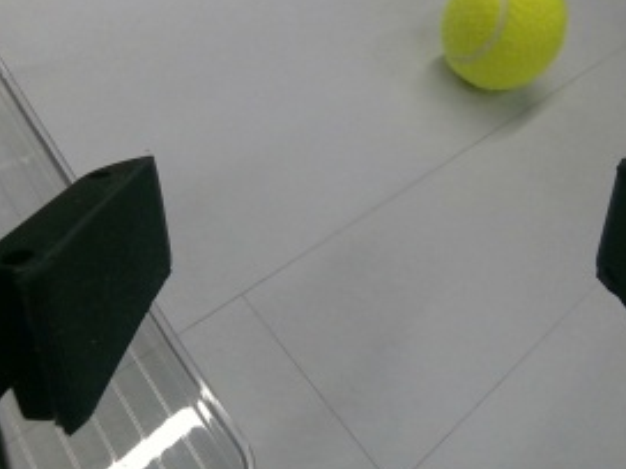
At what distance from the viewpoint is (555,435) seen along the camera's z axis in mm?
183

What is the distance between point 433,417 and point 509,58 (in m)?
0.178

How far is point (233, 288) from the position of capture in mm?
206

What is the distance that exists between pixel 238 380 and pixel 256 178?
9.5 cm

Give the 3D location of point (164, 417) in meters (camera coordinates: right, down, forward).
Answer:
(-0.051, 0.063, 0.178)

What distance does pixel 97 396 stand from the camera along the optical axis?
0.255ft

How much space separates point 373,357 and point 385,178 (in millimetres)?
91

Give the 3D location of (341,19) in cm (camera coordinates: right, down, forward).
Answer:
(1.8, -13.5, 30.9)

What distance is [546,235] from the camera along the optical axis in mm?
233

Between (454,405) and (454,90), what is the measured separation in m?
0.179

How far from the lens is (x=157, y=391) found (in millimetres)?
182

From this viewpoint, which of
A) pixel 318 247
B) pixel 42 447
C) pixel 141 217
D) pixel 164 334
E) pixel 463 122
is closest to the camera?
pixel 141 217

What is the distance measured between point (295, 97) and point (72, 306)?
0.215 meters

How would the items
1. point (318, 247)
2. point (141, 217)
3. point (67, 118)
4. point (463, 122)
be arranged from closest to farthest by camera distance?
1. point (141, 217)
2. point (318, 247)
3. point (67, 118)
4. point (463, 122)

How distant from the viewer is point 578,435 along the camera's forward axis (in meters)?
0.184

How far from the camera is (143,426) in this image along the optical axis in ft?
0.577

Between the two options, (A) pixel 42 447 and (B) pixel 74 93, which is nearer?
(A) pixel 42 447

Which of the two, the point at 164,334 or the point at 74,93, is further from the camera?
the point at 74,93

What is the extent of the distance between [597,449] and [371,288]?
106mm

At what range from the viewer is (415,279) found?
0.215 meters

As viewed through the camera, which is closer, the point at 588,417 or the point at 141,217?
the point at 141,217

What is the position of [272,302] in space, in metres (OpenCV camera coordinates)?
(-0.016, 0.027, 0.204)

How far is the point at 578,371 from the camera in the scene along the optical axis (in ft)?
0.648
